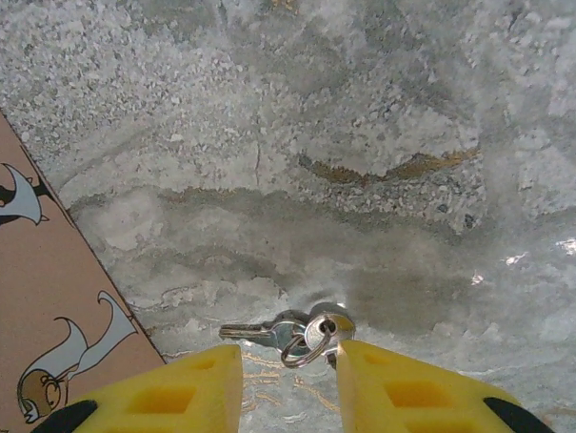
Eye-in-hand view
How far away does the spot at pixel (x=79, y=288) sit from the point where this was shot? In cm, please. Roughly 10.6 cm.
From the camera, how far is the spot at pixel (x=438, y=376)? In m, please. 0.071 m or so.
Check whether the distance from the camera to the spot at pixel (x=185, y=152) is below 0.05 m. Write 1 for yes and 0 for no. 0
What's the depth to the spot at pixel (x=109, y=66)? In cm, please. 9.4 cm or so.
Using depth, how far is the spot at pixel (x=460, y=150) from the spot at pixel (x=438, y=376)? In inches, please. approx 1.9 in
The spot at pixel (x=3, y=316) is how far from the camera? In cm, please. The depth is 8.5 cm.
